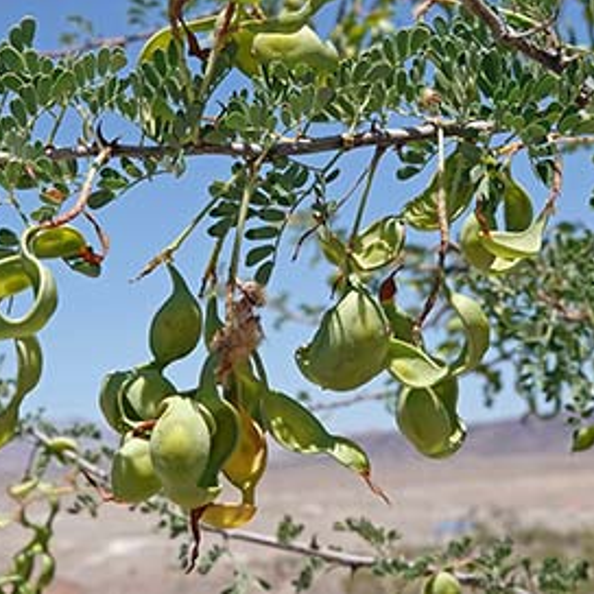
How far off is the branch @ (x=256, y=151) from whoever took this picture? Tell me briefly. -> Depth: 43.3 centimetres.
Compute the depth of the green seed pod @ (x=182, y=453) in camera coordinates. Answer in a sentence. -> It's 37.8 centimetres away.
